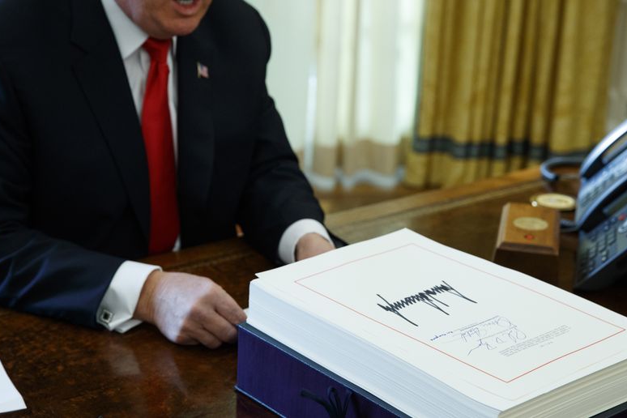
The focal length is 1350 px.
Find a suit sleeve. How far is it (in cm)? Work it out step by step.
Position in the image: (274, 179)
Endpoints: (259, 16), (279, 259)
Apparent span = √((279 − 259)² + (259 − 16)²) = 244 px
Real span ≈ 34.1 cm
Depth = focal length × real span ÷ apparent span = 1350 × 34.1 ÷ 244 = 188.7 cm
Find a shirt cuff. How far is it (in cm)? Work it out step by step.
Position in the image: (123, 296)
Endpoints: (108, 330), (139, 262)
Apparent span = √((139 − 108)² + (330 − 262)²) = 75 px
Real span ≈ 8.1 cm
Depth = focal length × real span ÷ apparent span = 1350 × 8.1 ÷ 75 = 145.8 cm
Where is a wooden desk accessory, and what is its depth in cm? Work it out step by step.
Position in the image: (529, 240)
Endpoints: (512, 202), (546, 281)
Apparent span = √((546 − 512)² + (281 − 202)²) = 86 px
Real span ≈ 10.1 cm
Depth = focal length × real span ÷ apparent span = 1350 × 10.1 ÷ 86 = 158.5 cm
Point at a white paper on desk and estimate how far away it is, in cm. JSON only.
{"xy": [458, 317], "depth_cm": 122.9}
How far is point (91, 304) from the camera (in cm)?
148.0
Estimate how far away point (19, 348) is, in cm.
139.8
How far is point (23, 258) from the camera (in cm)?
157.9
